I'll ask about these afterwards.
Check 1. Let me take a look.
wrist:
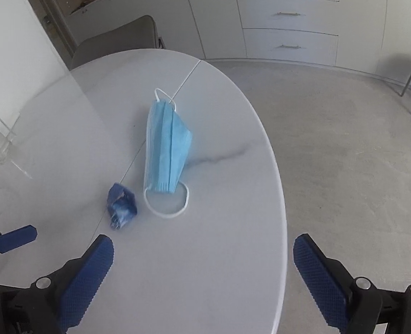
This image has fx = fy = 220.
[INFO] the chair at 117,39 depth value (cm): 66
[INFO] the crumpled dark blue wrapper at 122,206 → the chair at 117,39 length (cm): 69
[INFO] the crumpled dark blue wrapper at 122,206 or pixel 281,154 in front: crumpled dark blue wrapper at 122,206
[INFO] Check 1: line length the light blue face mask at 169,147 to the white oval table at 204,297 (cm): 18
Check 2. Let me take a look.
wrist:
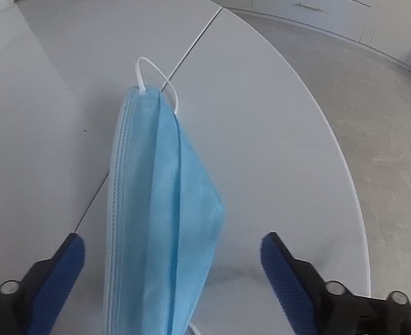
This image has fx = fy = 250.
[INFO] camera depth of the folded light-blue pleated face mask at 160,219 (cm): 11
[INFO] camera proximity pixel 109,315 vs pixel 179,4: pixel 109,315
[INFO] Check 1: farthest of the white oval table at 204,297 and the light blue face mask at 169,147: light blue face mask
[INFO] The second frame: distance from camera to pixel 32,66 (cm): 25
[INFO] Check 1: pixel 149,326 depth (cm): 18
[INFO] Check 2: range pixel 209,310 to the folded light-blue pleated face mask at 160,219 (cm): 6
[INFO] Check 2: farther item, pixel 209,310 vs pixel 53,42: pixel 53,42
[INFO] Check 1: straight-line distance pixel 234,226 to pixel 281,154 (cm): 102
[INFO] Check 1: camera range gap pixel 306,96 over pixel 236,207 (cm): 116
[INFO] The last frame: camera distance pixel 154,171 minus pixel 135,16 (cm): -15
